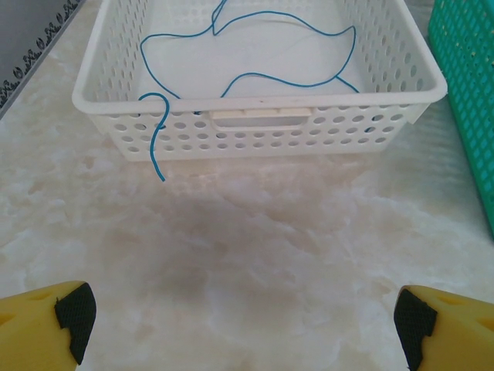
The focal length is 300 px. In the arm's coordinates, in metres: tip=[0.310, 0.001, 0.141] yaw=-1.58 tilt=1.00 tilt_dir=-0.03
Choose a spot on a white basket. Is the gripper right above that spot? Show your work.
White basket: at (266, 117)
Spot straight below the gripper: (239, 337)
Error right in the picture ~ 0.018 m
Error up in the picture ~ 0.136 m
Picture right, in the arm's axes = (cos(yaw), sin(yaw)) = (cos(-1.58), sin(-1.58)) = (-0.009, -1.000)
Picture up, in the arm's axes = (-sin(yaw), cos(yaw)) = (1.000, -0.009)
Move = error right * picture right + error up * picture up = 0.018 * (-0.009, -1.000) + 0.136 * (1.000, -0.009) = (0.136, -0.019) m
Target = tip + move = (0.310, 0.001) + (0.136, -0.019) = (0.446, -0.018) m
Distance to move = sqrt(0.136**2 + (-0.019)**2) = 0.137 m
Lined up (within 0.02 m)? 0.137 >= 0.02, so no
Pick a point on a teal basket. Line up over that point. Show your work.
Teal basket: at (461, 23)
Spot straight below the gripper: (239, 337)
Error right in the picture ~ 0.196 m
Error up in the picture ~ 0.245 m
Picture right, in the arm's axes = (cos(yaw), sin(yaw)) = (cos(-1.58), sin(-1.58)) = (-0.009, -1.000)
Picture up, in the arm's axes = (-sin(yaw), cos(yaw)) = (1.000, -0.009)
Move = error right * picture right + error up * picture up = 0.196 * (-0.009, -1.000) + 0.245 * (1.000, -0.009) = (0.243, -0.198) m
Target = tip + move = (0.310, 0.001) + (0.243, -0.198) = (0.553, -0.197) m
Distance to move = sqrt(0.243**2 + (-0.198)**2) = 0.313 m
Already lined up (within 0.02 m)? 0.313 >= 0.02, so no
